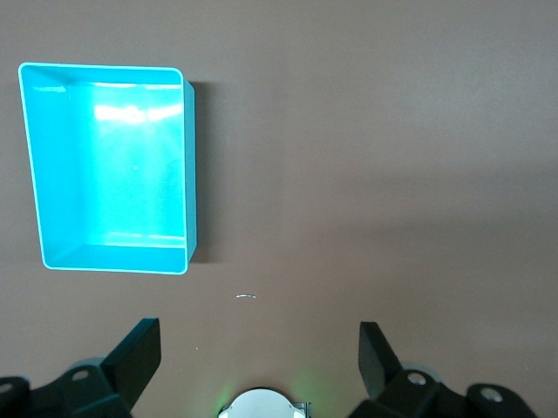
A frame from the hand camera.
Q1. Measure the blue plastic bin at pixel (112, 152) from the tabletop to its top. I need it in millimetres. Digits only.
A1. 95

